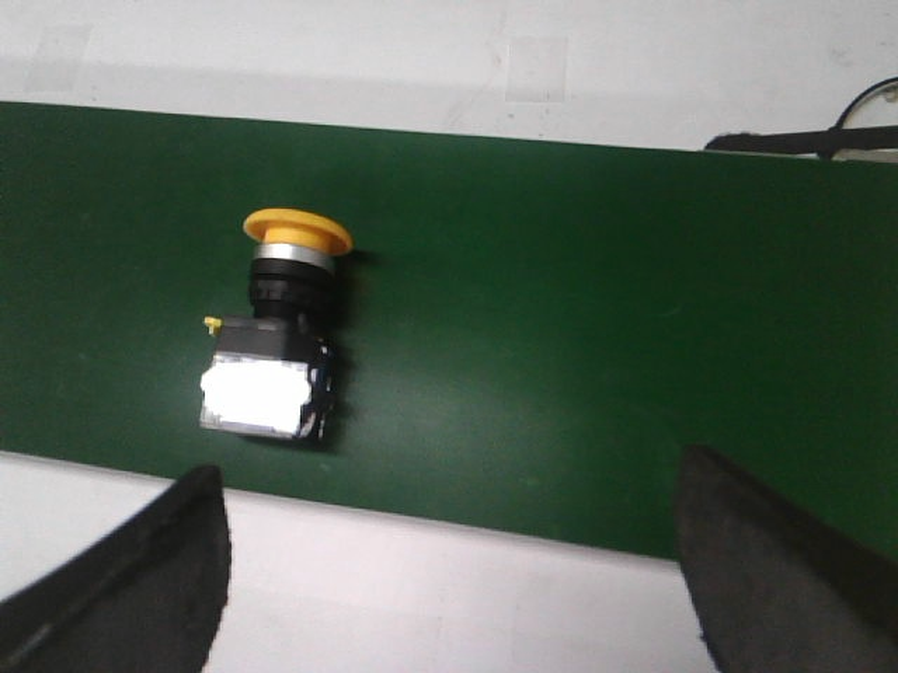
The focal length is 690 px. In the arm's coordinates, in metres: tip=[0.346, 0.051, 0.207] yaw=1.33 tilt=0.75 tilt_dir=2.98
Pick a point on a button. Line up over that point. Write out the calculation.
Button: at (281, 351)
Spot straight below the gripper: (492, 565)
Gap right in the picture ≈ -0.068 m
Gap up in the picture ≈ 0.066 m
Picture right, in the arm's axes = (cos(yaw), sin(yaw)) = (cos(1.33), sin(1.33)) = (0.238, 0.971)
Picture up, in the arm's axes = (-sin(yaw), cos(yaw)) = (-0.971, 0.238)
Move = gap right × picture right + gap up × picture up = -0.068 × (0.238, 0.971) + 0.066 × (-0.971, 0.238) = (-0.080, -0.050) m
Goal = tip + move = (0.346, 0.051) + (-0.080, -0.050) = (0.266, 0.001) m
Distance to move = √((-0.080)² + (-0.050)²) = 0.094 m
Lined up before moving (within 0.02 m)? 0.094 ≥ 0.02, so no
